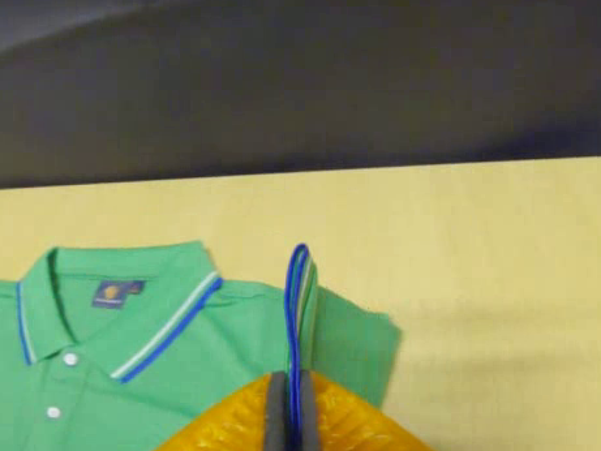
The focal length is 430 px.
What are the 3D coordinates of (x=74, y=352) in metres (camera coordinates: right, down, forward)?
(-0.149, 0.100, 0.239)

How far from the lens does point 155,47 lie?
29.9 centimetres

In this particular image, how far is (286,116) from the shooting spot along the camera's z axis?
13.54 inches

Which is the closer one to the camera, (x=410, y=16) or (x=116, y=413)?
(x=116, y=413)

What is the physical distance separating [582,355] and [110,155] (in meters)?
0.441

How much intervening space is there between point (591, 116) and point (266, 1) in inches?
12.20

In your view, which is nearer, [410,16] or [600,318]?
[600,318]

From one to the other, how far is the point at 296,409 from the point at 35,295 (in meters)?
0.265

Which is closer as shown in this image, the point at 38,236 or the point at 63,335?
the point at 63,335

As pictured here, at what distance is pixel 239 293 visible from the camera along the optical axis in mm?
272

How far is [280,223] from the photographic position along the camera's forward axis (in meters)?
0.328

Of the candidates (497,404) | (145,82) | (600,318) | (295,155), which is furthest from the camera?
(295,155)

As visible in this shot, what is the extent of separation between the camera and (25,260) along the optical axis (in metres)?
0.325

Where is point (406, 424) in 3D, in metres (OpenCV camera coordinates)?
(0.054, 0.116, 0.188)

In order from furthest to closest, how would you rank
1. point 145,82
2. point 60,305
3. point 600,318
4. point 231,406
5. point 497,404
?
point 145,82 → point 60,305 → point 600,318 → point 497,404 → point 231,406

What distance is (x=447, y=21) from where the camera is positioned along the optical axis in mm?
263

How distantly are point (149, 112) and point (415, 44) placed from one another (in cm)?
23.8

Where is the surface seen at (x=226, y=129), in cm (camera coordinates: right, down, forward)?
(-6.6, -9.6, 35.8)

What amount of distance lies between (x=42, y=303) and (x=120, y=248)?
0.084m

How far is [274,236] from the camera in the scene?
31.8cm

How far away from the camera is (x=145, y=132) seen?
0.365 meters

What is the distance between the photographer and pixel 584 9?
0.757 feet

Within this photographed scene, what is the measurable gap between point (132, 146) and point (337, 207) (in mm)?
210
